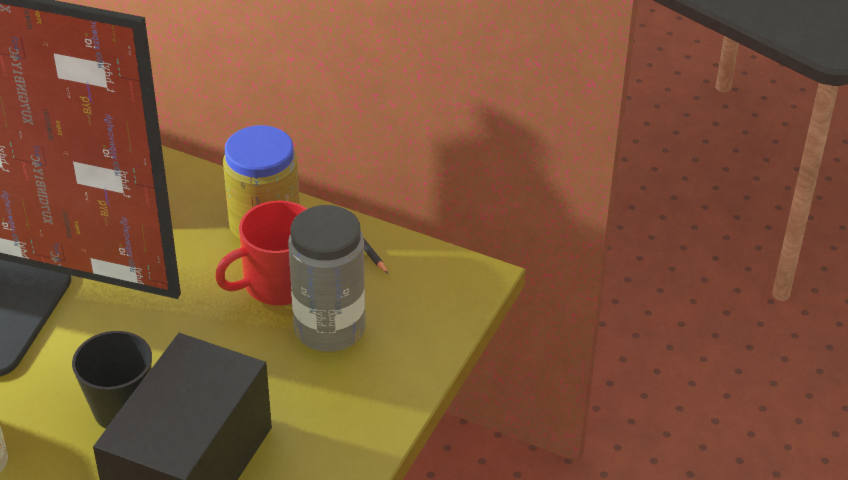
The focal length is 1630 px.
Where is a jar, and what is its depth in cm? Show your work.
Position in the image: (327, 278)
Edges: (324, 205), (329, 351)
Span in pixels = √((329 − 324)² + (351 − 205)²) = 146 px
True span ≈ 15.5 cm
Distance from the camera = focal length × true span ÷ span in pixels = 1630 × 15.5 ÷ 146 = 173.0 cm
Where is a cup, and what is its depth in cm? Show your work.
Position in the image: (111, 369)
Edges: (85, 397), (133, 333)
Span in pixels = √((133 − 85)² + (397 − 333)²) = 80 px
True span ≈ 8.0 cm
Distance from the camera = focal length × true span ÷ span in pixels = 1630 × 8.0 ÷ 80 = 163.0 cm
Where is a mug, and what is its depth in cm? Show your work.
Position in the image: (262, 264)
Edges: (252, 296), (267, 202)
Span in pixels = √((267 − 252)² + (296 − 202)²) = 95 px
True span ≈ 10.1 cm
Distance from the camera = focal length × true span ÷ span in pixels = 1630 × 10.1 ÷ 95 = 173.3 cm
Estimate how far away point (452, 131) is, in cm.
205.0
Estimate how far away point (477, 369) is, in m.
2.323
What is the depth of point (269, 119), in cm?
218.9
